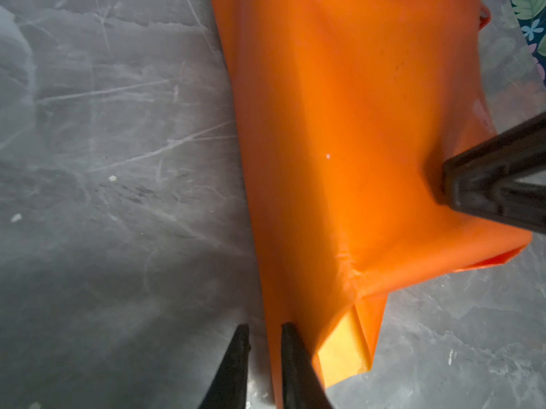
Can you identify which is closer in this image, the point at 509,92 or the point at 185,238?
the point at 185,238

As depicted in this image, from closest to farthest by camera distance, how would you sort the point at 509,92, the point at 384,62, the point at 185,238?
the point at 384,62, the point at 185,238, the point at 509,92

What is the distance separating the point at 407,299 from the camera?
0.180 meters

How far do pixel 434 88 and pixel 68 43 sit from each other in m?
0.186

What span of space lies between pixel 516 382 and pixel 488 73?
0.368 meters

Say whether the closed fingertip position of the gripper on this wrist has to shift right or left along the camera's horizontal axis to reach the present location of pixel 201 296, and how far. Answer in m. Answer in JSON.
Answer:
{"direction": "left", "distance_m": 0.037}

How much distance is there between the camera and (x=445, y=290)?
0.200 m

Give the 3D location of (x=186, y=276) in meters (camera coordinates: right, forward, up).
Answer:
(-0.046, 0.120, -0.036)

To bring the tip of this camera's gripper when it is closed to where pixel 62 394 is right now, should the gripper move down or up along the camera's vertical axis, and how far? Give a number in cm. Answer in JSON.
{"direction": "down", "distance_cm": 2.3}

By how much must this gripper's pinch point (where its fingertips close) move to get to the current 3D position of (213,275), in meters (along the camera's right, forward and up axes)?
(-0.031, 0.031, 0.014)

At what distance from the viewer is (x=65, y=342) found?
96mm

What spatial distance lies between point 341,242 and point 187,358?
97 mm

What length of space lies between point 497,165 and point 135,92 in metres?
0.169

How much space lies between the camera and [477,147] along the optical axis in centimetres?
8.5

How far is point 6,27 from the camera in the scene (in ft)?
0.364

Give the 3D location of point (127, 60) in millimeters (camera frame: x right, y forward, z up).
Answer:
(-84, 131, 78)

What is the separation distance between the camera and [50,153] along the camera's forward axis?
0.353ft

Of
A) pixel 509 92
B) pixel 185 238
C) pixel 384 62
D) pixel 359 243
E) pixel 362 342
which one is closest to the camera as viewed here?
pixel 359 243

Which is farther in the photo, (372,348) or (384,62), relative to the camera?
(372,348)

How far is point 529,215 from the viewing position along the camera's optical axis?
0.079 meters

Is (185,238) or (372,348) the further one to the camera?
(372,348)

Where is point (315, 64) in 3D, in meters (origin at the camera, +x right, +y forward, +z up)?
(0.015, 0.081, 0.046)

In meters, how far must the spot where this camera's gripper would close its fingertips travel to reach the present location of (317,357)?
0.062

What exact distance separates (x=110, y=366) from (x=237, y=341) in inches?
2.62

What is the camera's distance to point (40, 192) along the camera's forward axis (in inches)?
4.06

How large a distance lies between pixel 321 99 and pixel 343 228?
0.042 meters

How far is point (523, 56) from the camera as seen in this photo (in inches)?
16.70
